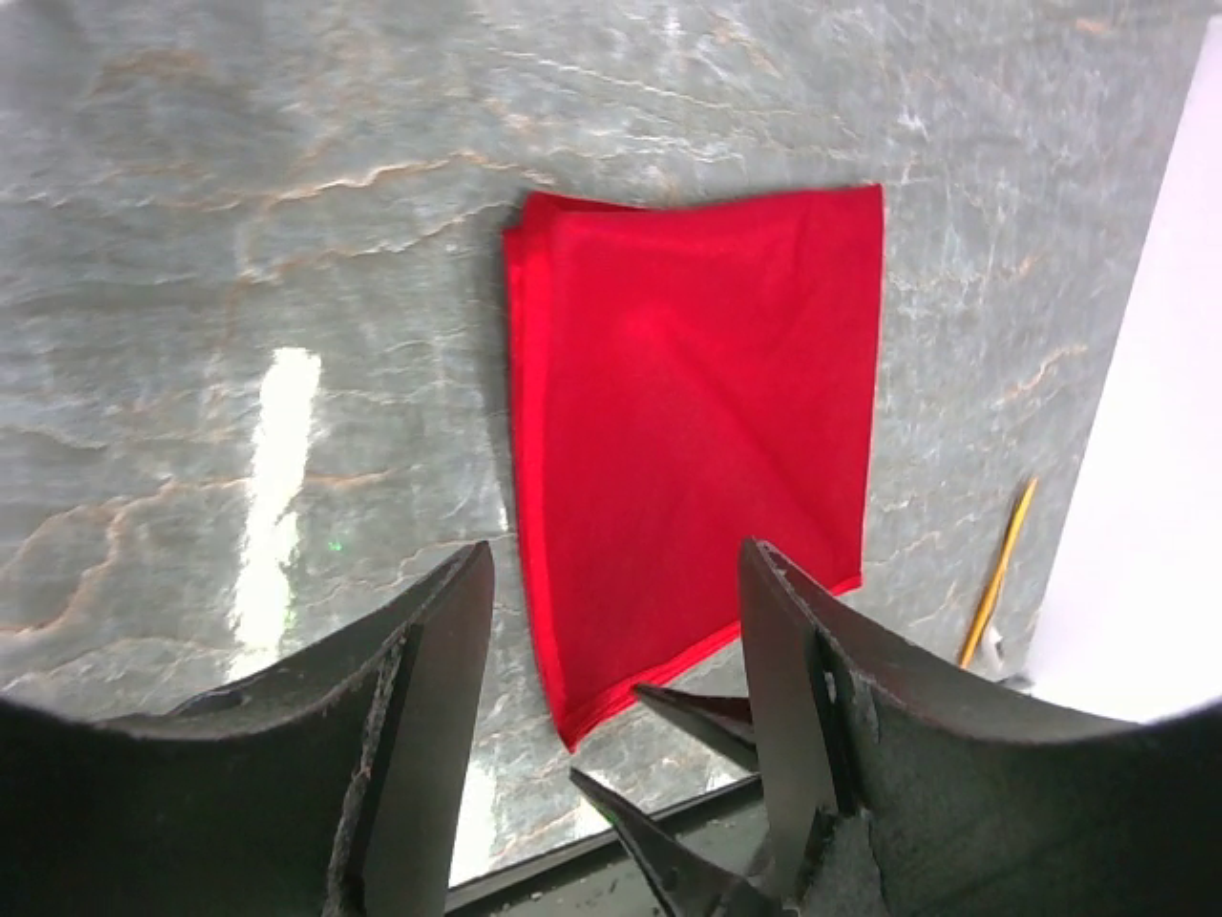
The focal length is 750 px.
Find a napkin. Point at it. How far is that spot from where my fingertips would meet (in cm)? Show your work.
Where the fingertips would meet: pixel (613, 555), depth ≈ 14.9 cm
Napkin: pixel (686, 421), depth ≈ 34.8 cm
Forward = object depth − fingertip depth = 34.8 − 14.9 = 19.9 cm
Right of the fingertips ≈ 3.2 cm
Down from the fingertips ≈ -3.7 cm
Straight-line distance = √(forward² + right² + down²) = √(19.9² + 3.2² + (-3.7)²) = 20.5 cm
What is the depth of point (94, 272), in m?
0.19
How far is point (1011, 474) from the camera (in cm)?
63.9
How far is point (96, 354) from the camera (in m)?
0.20
